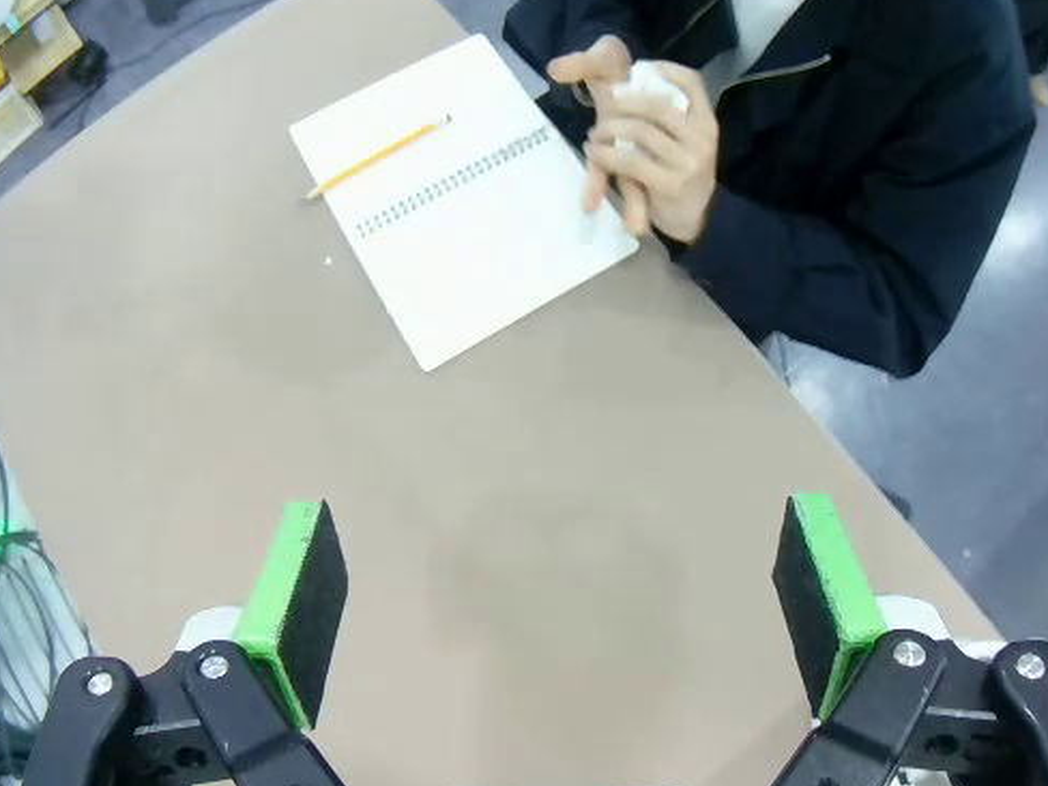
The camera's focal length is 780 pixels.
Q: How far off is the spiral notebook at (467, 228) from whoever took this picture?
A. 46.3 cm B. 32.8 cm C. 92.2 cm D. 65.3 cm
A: D
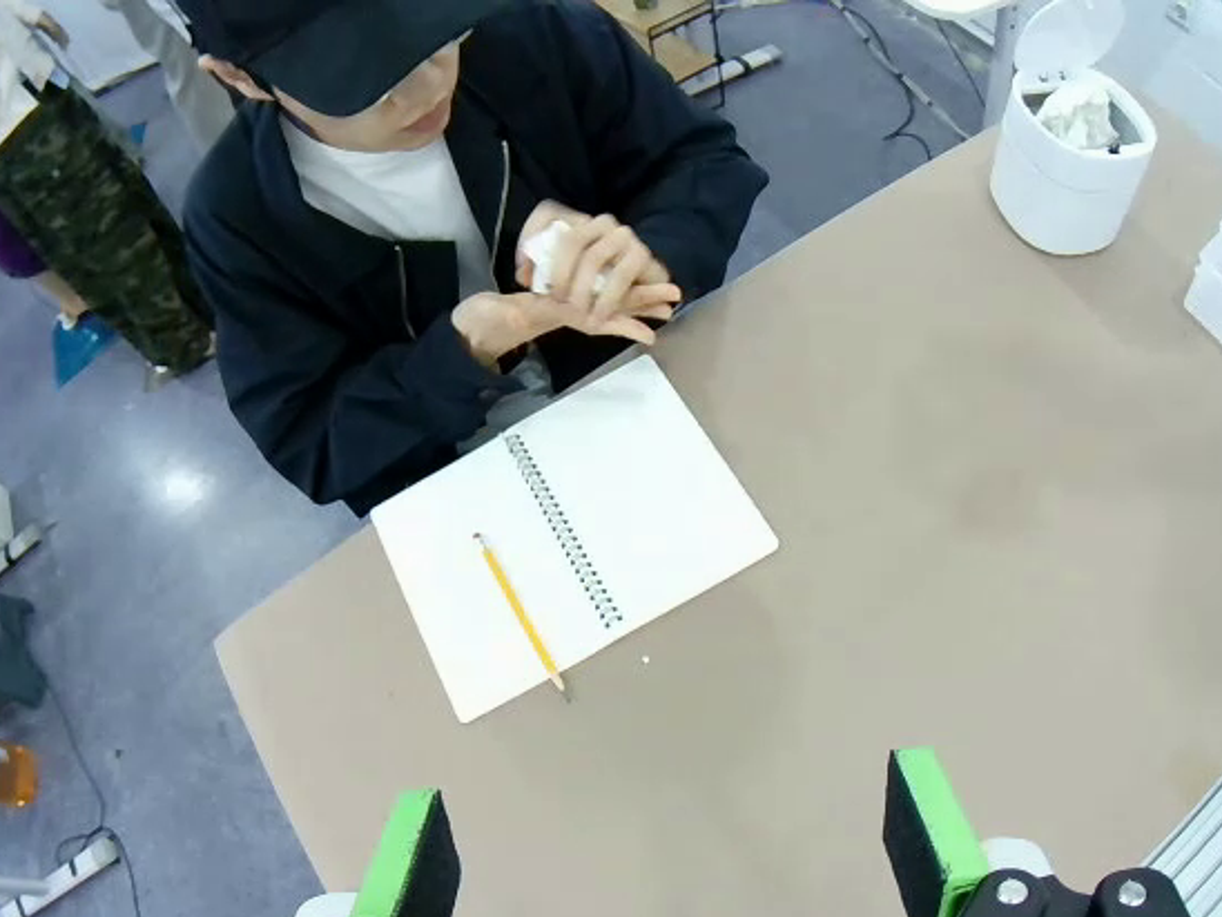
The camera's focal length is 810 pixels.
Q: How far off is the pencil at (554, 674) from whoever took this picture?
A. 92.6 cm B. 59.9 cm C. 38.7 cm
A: B
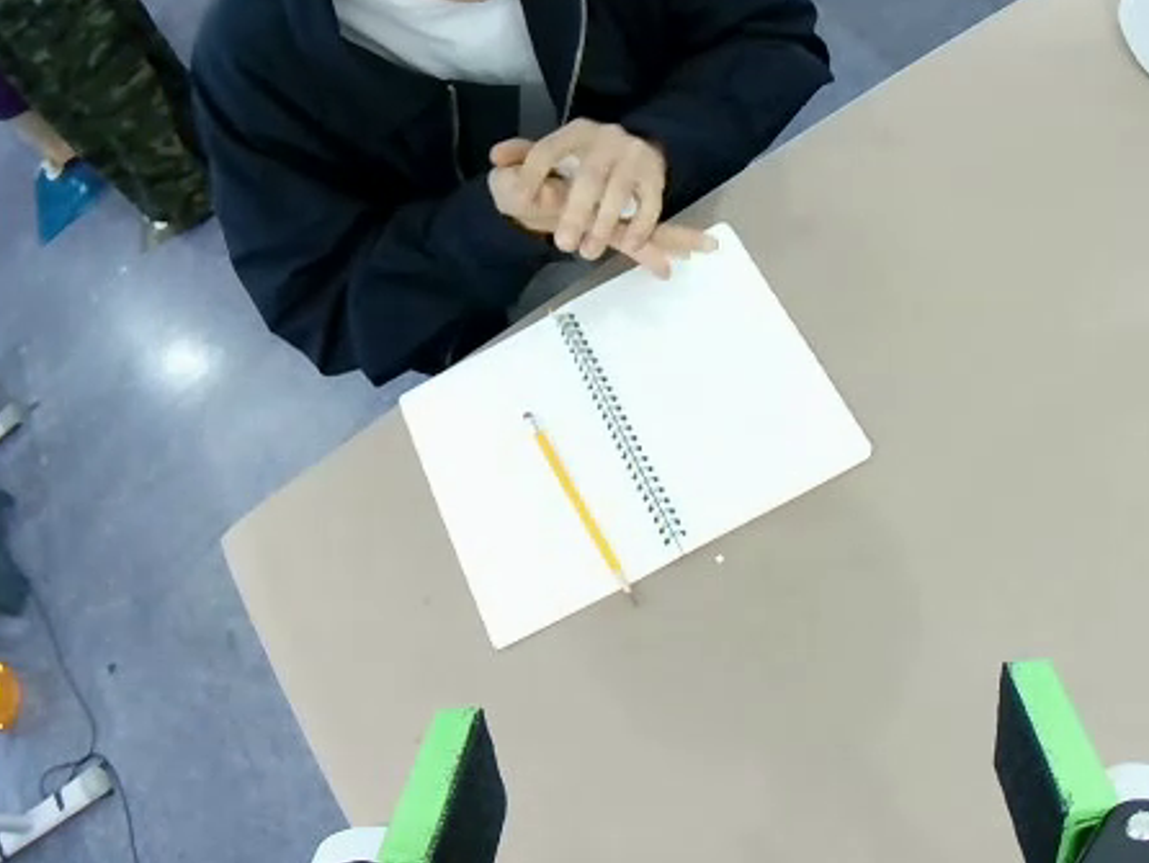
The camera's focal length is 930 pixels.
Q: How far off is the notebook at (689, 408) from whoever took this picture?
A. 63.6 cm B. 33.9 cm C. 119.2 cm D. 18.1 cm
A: A
